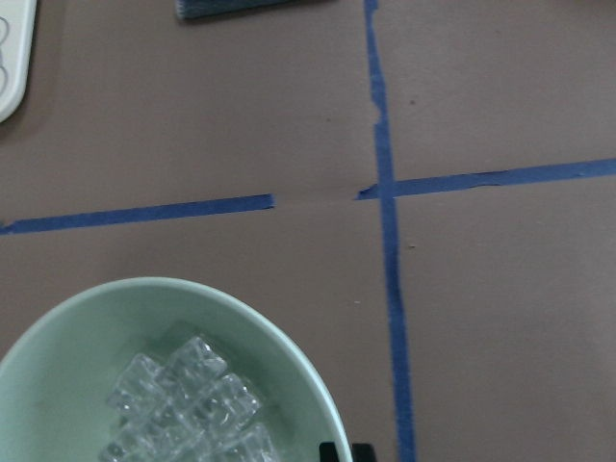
Please report the distance between the lens and the surface at 405,139. Report lengths in centimetres. Digits only.
28.8
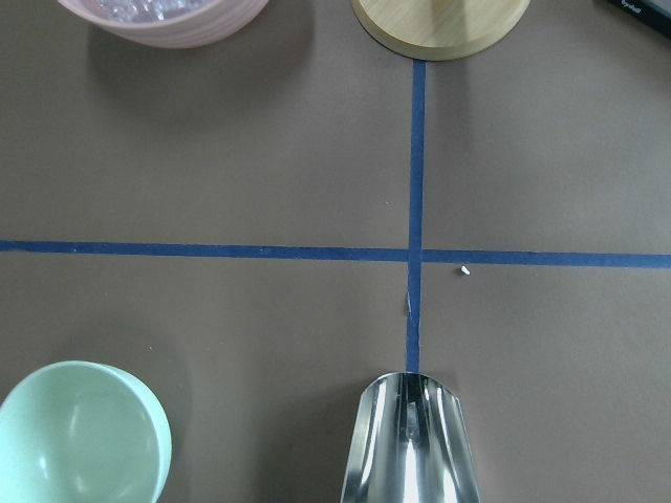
Please report the distance between the lens and the surface at 373,362. Report lengths in centimetres. Digits only.
37.8
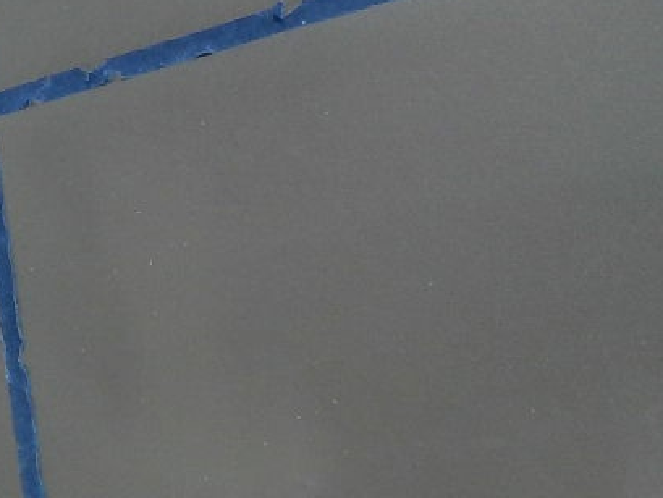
Please report the distance between the lens and the surface at 191,469. Report lengths in centimetres. Digits only.
27.1
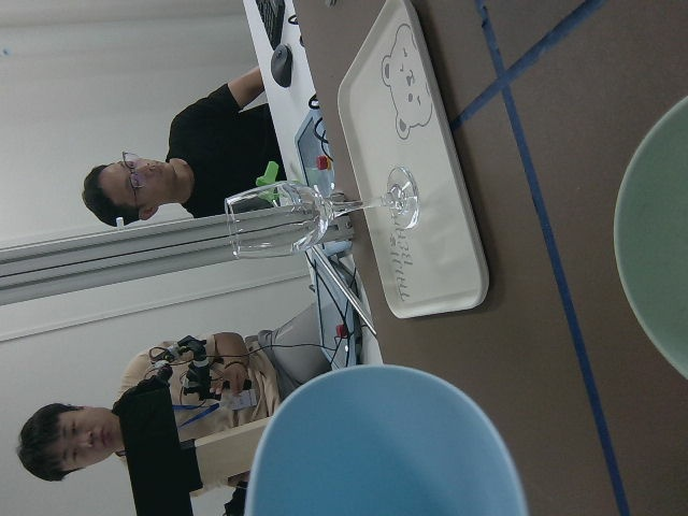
Please report the distance between the lens and the surface at 111,257. Report lengths in centimetres. Digits only.
63.0
